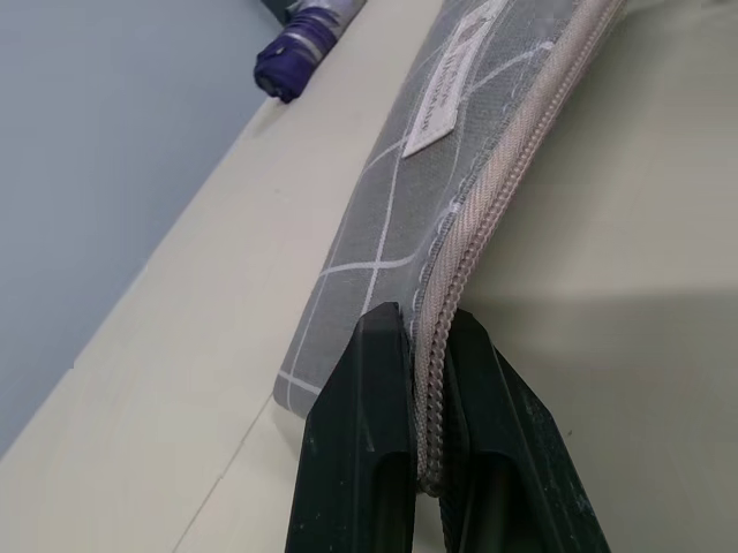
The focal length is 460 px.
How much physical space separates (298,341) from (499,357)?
0.096 meters

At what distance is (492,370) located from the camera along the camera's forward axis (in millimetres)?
67

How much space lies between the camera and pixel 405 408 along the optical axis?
61 mm

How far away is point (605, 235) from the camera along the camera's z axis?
0.378ft

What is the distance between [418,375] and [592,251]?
0.070 metres

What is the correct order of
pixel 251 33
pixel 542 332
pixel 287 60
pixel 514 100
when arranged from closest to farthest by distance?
pixel 514 100, pixel 542 332, pixel 287 60, pixel 251 33

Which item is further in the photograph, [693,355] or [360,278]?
[360,278]

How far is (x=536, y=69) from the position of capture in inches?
3.40

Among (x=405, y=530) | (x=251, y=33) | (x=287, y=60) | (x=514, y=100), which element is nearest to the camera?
(x=405, y=530)

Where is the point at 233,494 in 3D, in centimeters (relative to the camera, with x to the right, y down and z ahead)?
(-5.2, 8.3, 17.4)

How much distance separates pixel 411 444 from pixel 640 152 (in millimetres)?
106

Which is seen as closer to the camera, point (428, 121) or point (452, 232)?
point (452, 232)

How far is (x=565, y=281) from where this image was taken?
11.5 centimetres

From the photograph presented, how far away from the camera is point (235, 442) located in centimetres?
19.3

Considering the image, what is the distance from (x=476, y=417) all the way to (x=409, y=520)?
0.016m

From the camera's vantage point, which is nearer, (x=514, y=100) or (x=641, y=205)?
(x=514, y=100)

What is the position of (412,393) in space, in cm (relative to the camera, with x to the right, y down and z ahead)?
(0.6, 1.7, 6.8)

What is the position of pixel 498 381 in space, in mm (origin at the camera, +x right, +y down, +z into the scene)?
(19, 15, 66)

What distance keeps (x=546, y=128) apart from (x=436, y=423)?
0.056 m

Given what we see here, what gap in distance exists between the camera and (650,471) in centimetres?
8.3

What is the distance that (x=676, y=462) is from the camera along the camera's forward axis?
0.267 ft

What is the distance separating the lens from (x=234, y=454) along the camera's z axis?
0.188 m

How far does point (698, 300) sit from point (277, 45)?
45.4 cm
